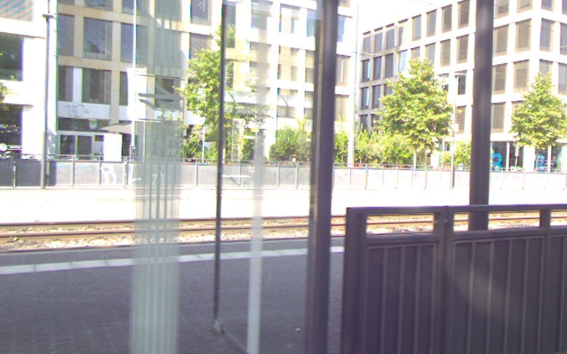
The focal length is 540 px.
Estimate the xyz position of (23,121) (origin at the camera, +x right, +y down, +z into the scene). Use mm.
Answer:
(-14548, -2998, 31905)

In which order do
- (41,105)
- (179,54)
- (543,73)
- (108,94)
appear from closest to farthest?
(179,54), (41,105), (543,73), (108,94)

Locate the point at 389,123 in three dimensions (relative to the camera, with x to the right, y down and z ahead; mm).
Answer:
(7336, -3490, 36295)

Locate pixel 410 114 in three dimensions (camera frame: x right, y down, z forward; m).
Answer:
(8.61, -4.09, 35.77)

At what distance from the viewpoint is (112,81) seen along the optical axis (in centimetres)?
4378

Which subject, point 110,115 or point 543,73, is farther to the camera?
point 110,115

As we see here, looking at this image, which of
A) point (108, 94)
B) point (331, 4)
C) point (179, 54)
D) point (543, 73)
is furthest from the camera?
point (108, 94)

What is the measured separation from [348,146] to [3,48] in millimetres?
32381

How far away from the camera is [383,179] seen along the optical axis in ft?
67.3

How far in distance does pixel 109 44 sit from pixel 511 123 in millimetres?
32317

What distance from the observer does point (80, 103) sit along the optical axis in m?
43.1

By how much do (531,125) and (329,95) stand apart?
1675 inches

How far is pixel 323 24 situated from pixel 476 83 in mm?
1066

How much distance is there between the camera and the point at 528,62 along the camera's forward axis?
4855cm

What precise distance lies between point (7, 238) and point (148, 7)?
8373 mm

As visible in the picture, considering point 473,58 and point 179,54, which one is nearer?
point 179,54

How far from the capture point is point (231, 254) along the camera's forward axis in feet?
18.9

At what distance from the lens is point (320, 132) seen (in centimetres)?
226

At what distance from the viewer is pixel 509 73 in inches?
2006

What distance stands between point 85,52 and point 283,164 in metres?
30.2

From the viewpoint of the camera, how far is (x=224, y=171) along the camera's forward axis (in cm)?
1792

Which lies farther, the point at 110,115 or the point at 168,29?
the point at 110,115

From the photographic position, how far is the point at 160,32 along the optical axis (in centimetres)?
197
